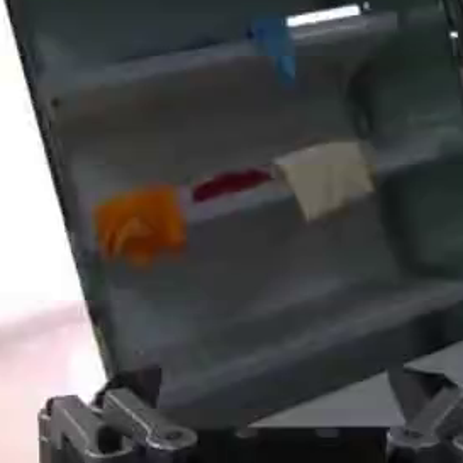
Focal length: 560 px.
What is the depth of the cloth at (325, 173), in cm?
130.7
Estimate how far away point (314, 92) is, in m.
1.719
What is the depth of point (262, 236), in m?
1.629
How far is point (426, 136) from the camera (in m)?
1.450
